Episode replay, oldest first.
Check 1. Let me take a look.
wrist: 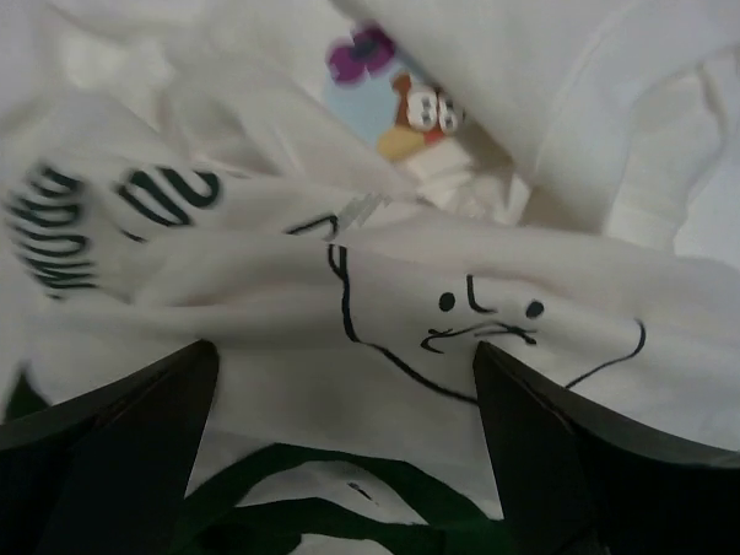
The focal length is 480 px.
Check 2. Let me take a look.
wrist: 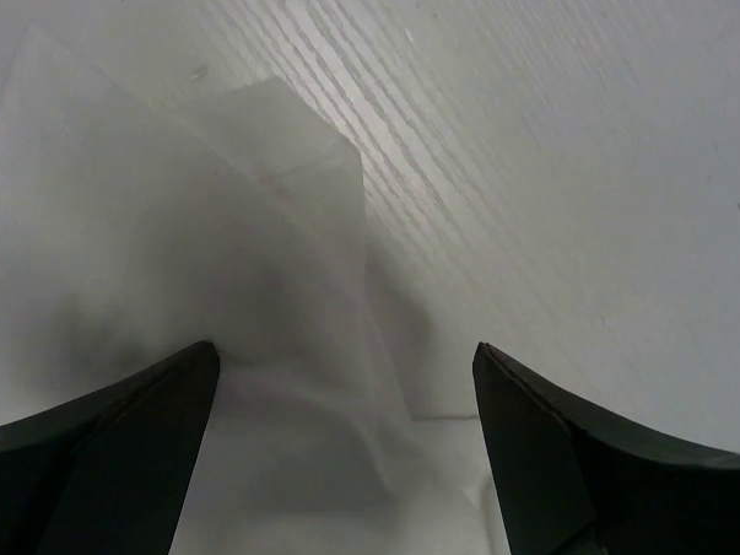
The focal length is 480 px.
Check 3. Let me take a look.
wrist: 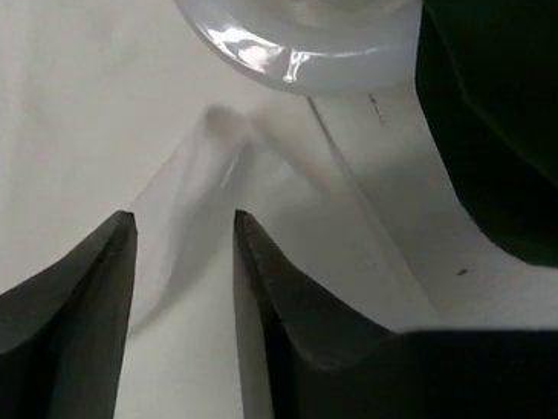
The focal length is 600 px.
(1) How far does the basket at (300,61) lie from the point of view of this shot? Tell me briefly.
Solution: The depth is 0.126 metres.
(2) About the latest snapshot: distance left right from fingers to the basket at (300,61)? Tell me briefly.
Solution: Roughly 0.026 metres to the right.
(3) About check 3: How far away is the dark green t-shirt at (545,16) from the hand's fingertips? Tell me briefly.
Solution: Roughly 0.090 metres.
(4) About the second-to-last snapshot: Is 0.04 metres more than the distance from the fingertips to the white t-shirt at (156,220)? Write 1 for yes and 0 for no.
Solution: 0
